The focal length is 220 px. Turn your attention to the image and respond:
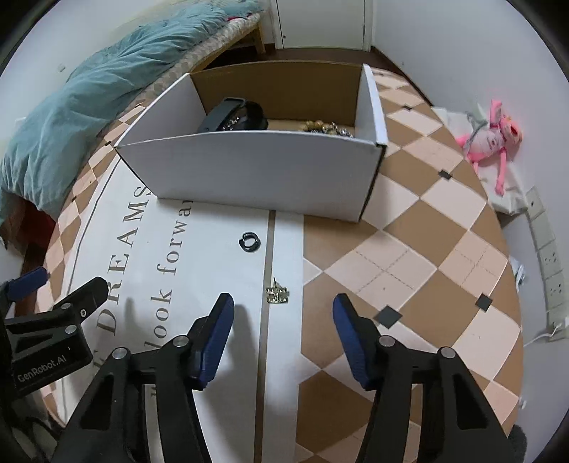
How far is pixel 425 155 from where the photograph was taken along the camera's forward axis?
169mm

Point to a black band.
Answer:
(234, 115)

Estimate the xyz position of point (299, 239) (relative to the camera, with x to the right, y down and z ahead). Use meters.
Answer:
(0.012, -0.002, 0.146)

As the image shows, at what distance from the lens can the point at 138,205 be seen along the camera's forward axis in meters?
0.18

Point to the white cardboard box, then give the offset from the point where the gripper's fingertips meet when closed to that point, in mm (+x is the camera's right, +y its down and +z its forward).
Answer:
[255,171], offset (-17, -77, -8)

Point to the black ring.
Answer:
(248,242)

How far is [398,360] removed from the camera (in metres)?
0.06

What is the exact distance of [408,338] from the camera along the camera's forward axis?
0.357 feet

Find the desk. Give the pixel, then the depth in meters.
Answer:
(409, 227), 0.140 meters

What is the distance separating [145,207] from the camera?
0.18 meters

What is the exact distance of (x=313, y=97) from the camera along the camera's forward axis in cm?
17.2

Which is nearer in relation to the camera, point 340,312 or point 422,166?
point 340,312

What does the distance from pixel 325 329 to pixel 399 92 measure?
0.32 meters

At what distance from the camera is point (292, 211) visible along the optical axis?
0.507ft

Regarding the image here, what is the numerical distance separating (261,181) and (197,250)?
0.07m

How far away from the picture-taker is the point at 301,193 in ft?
0.43

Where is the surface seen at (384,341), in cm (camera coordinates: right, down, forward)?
(4.0, 3.9, 7.4)

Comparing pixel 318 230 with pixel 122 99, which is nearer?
pixel 318 230

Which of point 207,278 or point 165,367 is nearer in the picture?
point 165,367

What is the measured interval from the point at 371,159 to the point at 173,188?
0.14 m

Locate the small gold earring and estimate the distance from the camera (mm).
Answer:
(277, 295), 131 mm

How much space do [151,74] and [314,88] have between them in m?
0.51
